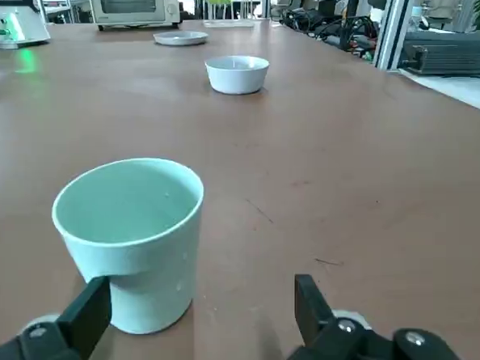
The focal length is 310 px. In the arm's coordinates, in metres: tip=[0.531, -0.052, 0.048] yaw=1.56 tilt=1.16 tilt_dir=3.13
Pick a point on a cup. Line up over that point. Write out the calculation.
Cup: pixel (127, 216)
Where the gripper would land: (207, 337)
Offset right in the picture ≈ -0.053 m
Offset up in the picture ≈ 0.049 m
Picture right, in the arm's axes = (cos(yaw), sin(yaw)) = (cos(1.56), sin(1.56)) = (0.011, 1.000)
Picture up, in the arm's axes = (-sin(yaw), cos(yaw)) = (-1.000, 0.011)
Move = offset right × picture right + offset up × picture up = -0.053 × (0.011, 1.000) + 0.049 × (-1.000, 0.011) = (-0.050, -0.052) m
Goal = tip + move = (0.531, -0.052) + (-0.050, -0.052) = (0.481, -0.104) m
Length of the move = √((-0.050)² + (-0.052)²) = 0.072 m
Lined up before the move (within 0.02 m)? 0.072 ≥ 0.02, so no
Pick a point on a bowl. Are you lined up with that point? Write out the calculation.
Bowl: pixel (234, 74)
Where the gripper would land: (207, 337)
Offset right in the picture ≈ 0.029 m
Offset up in the picture ≈ 0.435 m
Picture right, in the arm's axes = (cos(yaw), sin(yaw)) = (cos(1.56), sin(1.56)) = (0.011, 1.000)
Picture up, in the arm's axes = (-sin(yaw), cos(yaw)) = (-1.000, 0.011)
Move = offset right × picture right + offset up × picture up = 0.029 × (0.011, 1.000) + 0.435 × (-1.000, 0.011) = (-0.435, 0.034) m
Goal = tip + move = (0.531, -0.052) + (-0.435, 0.034) = (0.096, -0.018) m
Length of the move = √((-0.435)² + 0.034²) = 0.436 m
Lined up (within 0.02 m)? 0.436 ≥ 0.02, so no
